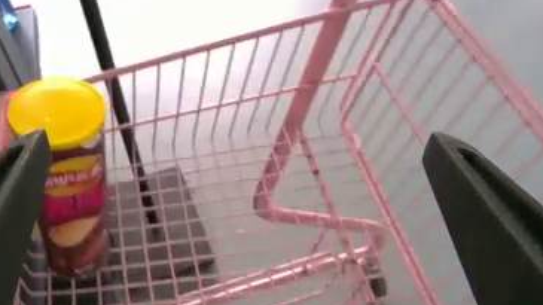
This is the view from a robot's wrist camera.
[request] Locate the yellow lid and estimate the distance from the camera (m). Don't guess: give can't see it if it isn't shown.
[reply] <60, 112>, 0.33 m
[request] How far away does the spot at <484, 214> sit from the point where this was shot?
[reply] Around 0.10 m
[request] Estimate how far from the lens the spot at <540, 84> is.
[reply] Around 1.66 m
